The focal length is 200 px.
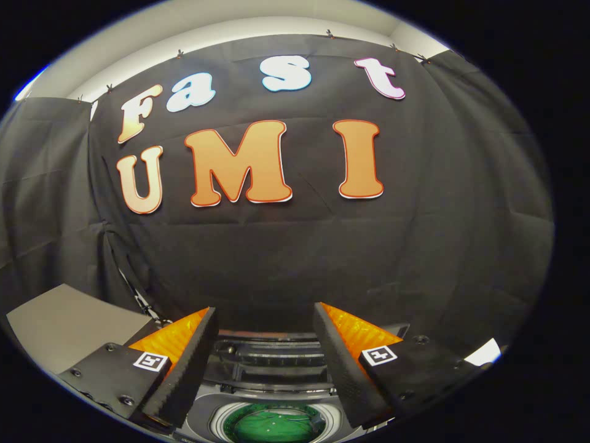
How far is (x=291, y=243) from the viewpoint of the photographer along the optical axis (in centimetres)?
70.0

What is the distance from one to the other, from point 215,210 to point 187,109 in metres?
0.530

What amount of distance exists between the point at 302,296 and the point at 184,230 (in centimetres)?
55.9

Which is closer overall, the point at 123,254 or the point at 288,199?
the point at 288,199

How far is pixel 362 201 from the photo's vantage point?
2.186 ft

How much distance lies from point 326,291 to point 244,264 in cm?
33.5

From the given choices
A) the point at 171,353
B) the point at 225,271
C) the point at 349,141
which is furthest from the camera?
the point at 225,271

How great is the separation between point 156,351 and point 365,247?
70.7 cm

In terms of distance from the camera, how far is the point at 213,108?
63.6 centimetres

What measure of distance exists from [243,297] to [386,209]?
67.4 centimetres

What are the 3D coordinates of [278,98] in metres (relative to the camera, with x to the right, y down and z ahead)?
(-0.038, -0.531, 0.621)

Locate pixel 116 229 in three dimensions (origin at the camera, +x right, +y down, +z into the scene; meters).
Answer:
(-0.941, 0.039, 0.762)

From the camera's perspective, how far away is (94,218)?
704mm

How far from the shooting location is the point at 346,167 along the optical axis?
2.134 ft

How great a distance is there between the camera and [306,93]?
61.5 cm

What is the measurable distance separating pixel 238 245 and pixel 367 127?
69.5 centimetres

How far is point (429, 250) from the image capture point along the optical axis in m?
0.689

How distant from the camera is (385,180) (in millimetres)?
653

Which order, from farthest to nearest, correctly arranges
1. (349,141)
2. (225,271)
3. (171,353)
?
(225,271)
(349,141)
(171,353)

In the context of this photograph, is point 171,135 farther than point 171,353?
Yes

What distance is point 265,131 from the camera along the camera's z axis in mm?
639

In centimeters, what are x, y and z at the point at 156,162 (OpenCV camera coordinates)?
(-57.4, -30.3, 67.5)

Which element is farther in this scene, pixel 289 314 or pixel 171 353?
pixel 289 314
